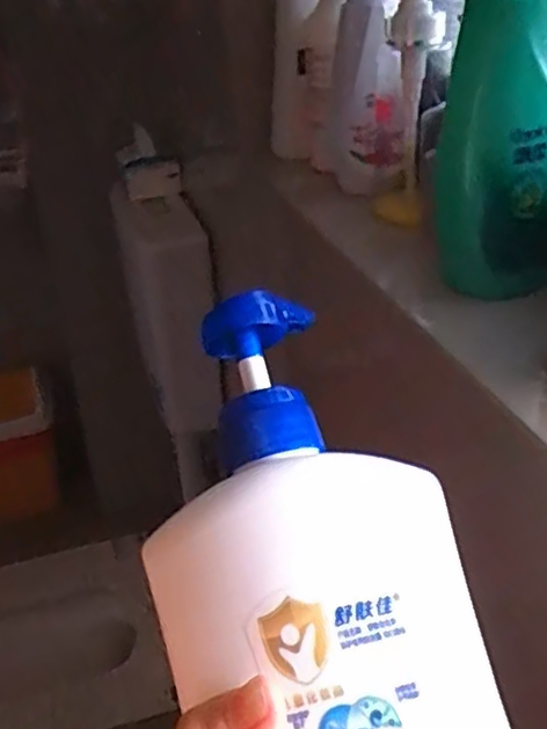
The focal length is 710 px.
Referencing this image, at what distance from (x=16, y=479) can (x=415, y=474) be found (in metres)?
1.593

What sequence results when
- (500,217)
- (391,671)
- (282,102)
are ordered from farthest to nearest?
(282,102) > (500,217) > (391,671)

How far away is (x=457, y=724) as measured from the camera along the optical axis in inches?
8.42

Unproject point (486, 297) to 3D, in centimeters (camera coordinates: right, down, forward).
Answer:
(13.7, -4.5, 47.1)

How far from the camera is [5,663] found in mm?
1670

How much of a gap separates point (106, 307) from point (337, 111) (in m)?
1.038

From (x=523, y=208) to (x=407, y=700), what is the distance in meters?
0.315

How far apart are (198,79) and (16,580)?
1.210 m

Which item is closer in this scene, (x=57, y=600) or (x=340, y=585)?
(x=340, y=585)

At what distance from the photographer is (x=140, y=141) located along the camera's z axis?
1174 millimetres

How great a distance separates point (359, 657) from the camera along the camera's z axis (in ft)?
0.705

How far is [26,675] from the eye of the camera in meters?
1.672

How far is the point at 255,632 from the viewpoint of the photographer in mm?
219

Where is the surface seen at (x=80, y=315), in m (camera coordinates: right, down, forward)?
(-0.435, -0.110, 1.580)

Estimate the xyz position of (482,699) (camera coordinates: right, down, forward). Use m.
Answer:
(0.059, 0.094, 0.221)

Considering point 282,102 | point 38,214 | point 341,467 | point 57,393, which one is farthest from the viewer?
point 57,393

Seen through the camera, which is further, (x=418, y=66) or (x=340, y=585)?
(x=418, y=66)

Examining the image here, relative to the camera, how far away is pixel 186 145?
1241 millimetres

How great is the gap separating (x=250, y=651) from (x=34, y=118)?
1285mm

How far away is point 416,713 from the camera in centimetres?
21.2

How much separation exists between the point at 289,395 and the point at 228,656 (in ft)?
0.276

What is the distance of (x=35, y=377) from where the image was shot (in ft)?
5.332

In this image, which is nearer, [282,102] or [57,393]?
[282,102]
